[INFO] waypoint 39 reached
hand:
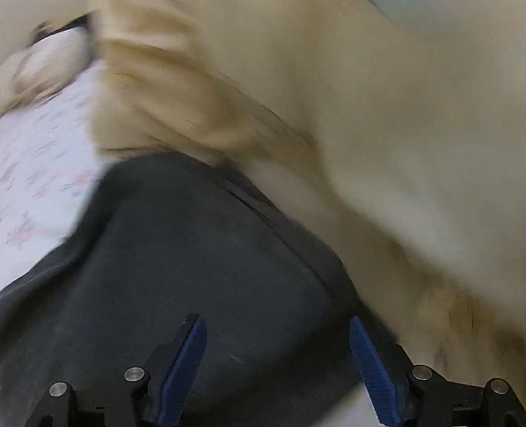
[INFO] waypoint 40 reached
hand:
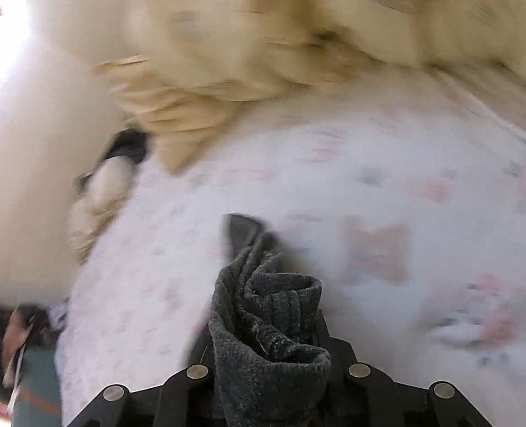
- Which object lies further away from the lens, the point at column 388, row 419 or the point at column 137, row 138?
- Farther: the point at column 137, row 138
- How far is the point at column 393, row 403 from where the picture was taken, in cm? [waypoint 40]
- Somewhere near 5.7 cm.
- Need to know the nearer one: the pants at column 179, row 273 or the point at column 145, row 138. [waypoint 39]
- I'd say the pants at column 179, row 273.
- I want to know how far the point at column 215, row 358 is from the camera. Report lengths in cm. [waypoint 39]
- About 16.3 cm.
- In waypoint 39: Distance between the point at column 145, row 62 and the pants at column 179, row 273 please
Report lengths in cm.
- Around 19.0 cm.
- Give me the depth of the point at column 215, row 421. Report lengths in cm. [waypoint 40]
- Roughly 6.4 cm.
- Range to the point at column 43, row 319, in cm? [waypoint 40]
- Close to 101.5 cm.
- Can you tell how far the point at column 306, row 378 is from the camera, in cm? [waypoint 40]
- The point at column 306, row 378 sits about 6.8 cm away.
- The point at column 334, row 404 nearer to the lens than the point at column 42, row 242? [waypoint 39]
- yes
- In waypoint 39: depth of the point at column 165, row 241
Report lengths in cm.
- Looks like 21.9 cm.
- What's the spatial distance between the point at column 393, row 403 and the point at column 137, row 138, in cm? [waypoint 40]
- Roughly 139.9 cm.
